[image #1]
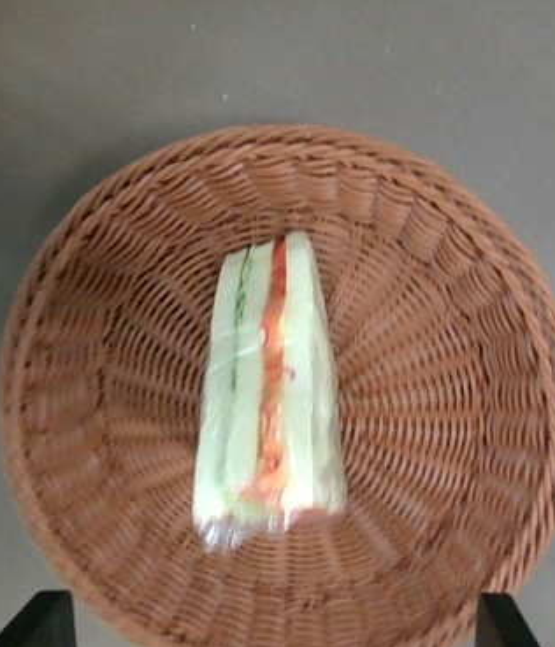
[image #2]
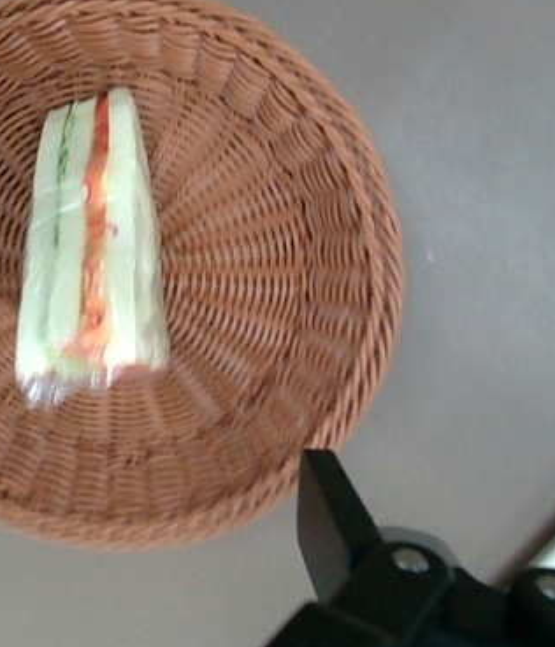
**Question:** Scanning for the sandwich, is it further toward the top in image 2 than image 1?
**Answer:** yes

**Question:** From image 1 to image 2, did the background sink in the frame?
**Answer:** no

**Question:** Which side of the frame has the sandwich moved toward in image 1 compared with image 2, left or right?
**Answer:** right

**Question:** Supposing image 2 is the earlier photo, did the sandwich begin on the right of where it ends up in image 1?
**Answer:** no

